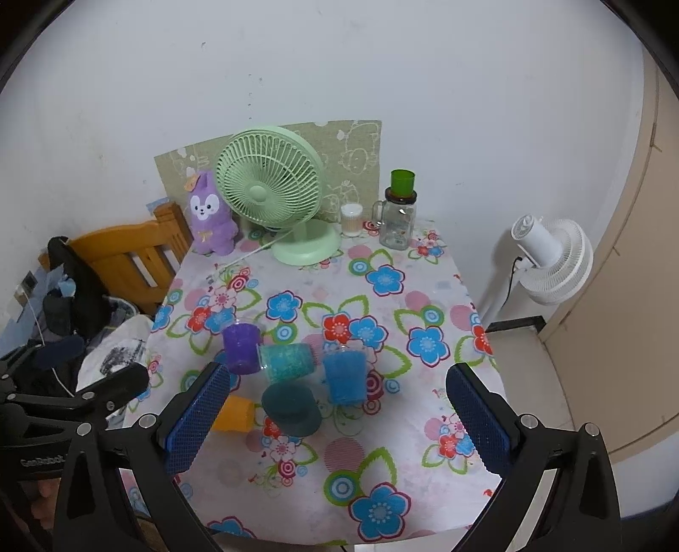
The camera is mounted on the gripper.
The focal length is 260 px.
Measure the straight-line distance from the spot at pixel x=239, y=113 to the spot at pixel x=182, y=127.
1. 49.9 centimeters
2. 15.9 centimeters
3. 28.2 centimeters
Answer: 2.
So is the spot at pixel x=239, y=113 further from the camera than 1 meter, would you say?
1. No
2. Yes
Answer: 1.
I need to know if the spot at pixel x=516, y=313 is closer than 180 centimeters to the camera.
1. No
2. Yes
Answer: 2.
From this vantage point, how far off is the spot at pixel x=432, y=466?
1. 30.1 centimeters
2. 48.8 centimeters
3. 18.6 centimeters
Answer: 1.
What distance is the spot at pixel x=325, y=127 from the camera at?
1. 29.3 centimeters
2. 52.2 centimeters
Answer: 2.
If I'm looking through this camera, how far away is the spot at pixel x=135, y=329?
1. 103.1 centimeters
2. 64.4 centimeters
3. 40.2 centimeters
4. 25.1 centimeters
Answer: 2.
